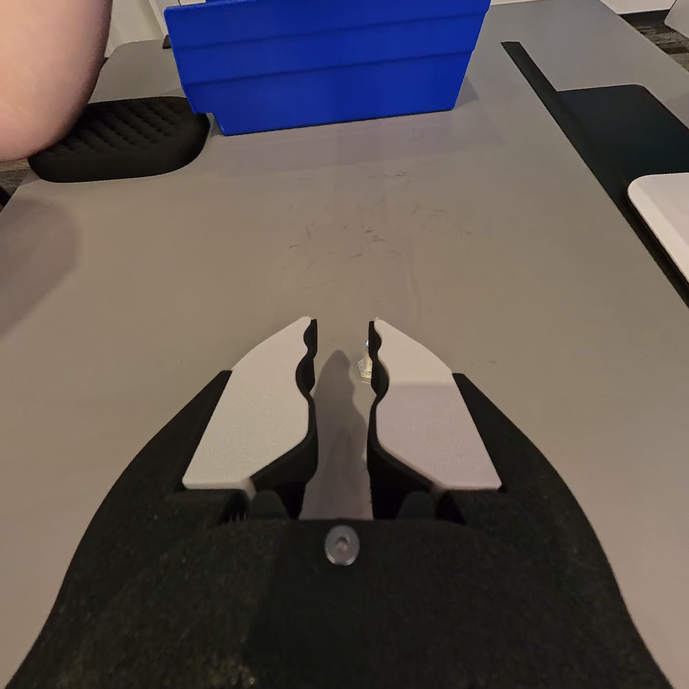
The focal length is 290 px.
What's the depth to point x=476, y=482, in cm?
roughly 6 centimetres
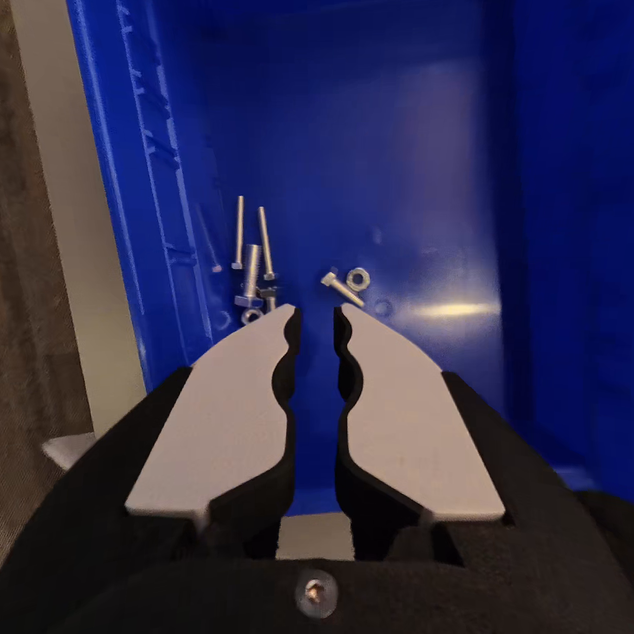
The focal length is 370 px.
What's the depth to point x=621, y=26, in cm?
roughly 15 centimetres
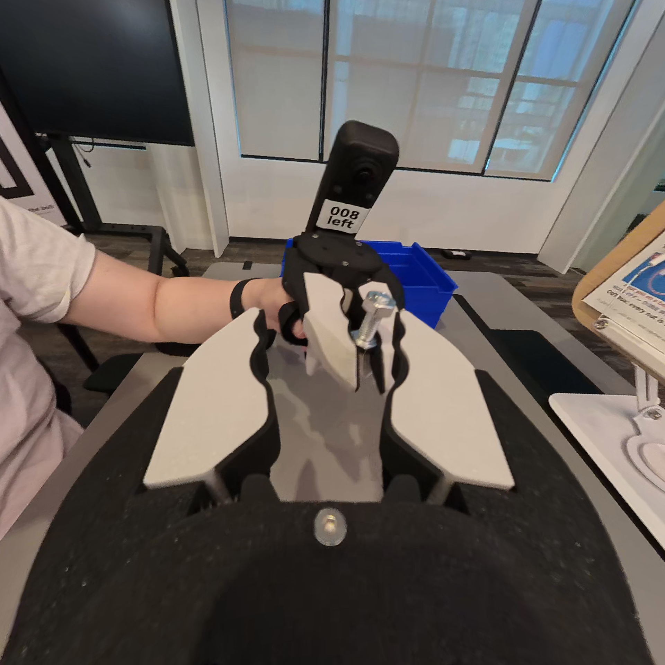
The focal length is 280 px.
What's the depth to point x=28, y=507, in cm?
roughly 25 centimetres
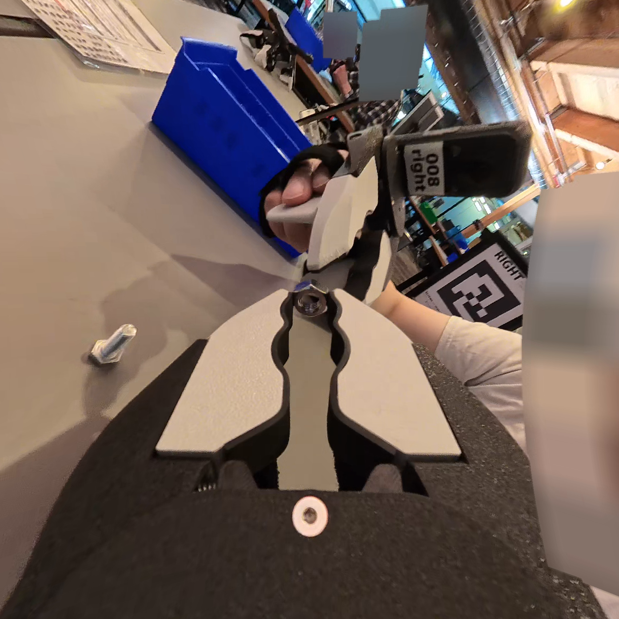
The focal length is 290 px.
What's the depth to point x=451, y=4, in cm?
roughly 418 centimetres
